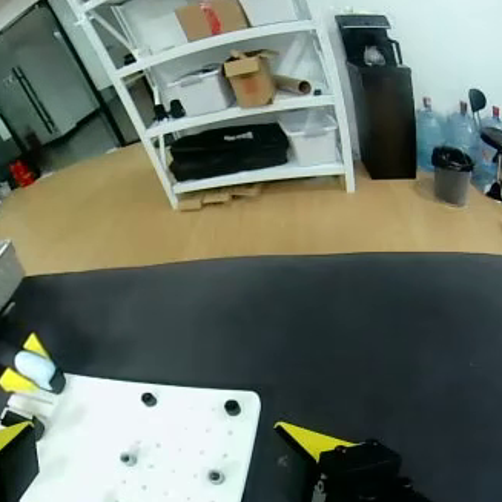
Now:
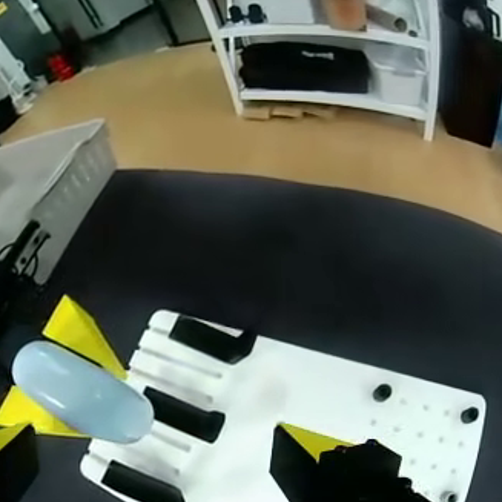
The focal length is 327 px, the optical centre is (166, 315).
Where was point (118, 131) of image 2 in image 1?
[74, 234]
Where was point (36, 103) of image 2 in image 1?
[0, 210]
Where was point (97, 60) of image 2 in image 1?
[54, 165]
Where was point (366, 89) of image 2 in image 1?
[285, 159]
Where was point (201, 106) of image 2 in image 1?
[143, 204]
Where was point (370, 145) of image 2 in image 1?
[295, 211]
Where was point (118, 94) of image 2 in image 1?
[73, 199]
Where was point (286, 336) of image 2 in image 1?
[100, 373]
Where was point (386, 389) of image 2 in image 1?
[156, 395]
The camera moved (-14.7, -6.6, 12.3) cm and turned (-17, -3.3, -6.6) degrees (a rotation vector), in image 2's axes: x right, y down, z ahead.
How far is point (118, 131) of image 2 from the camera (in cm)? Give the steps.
Match in image 1: (74, 234)
Lens distortion: too large to triangulate
Estimated depth: about 202.5 cm
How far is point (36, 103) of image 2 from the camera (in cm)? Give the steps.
Match in image 1: (0, 210)
Lens distortion: too large to triangulate
Estimated depth: about 336.1 cm
